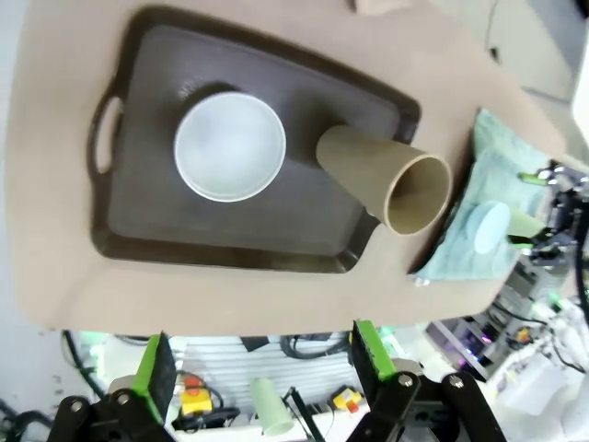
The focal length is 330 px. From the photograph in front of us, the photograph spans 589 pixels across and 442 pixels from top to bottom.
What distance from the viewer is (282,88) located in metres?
0.369

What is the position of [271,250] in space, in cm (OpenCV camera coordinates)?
(-2.2, 3.3, 48.0)

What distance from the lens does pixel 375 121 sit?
0.437 m

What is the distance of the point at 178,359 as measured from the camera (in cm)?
71.8

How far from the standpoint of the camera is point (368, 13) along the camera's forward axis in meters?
0.357

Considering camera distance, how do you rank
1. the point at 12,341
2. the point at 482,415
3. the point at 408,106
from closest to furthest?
the point at 482,415, the point at 408,106, the point at 12,341

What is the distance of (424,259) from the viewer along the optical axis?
0.644m

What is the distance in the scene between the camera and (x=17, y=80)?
24.6 centimetres

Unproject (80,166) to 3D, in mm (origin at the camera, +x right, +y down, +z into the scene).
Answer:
(-234, -70, 324)

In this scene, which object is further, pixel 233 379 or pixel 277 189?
pixel 233 379

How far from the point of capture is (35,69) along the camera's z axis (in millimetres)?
251

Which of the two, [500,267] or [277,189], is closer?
[277,189]

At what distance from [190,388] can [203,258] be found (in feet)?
1.522

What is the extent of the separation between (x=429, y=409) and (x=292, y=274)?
43.8cm

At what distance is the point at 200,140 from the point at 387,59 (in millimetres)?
272

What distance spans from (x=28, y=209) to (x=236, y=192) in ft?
0.852

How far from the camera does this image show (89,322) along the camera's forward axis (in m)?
0.425

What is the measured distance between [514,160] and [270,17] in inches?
22.82

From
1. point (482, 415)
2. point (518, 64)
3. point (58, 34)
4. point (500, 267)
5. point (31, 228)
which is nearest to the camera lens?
point (482, 415)

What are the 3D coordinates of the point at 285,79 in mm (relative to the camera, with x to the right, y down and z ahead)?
(-2, -173, 364)

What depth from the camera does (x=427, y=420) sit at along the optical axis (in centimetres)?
8.8

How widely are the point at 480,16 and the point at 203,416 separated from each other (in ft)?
7.126

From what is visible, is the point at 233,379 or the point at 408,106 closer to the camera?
the point at 408,106
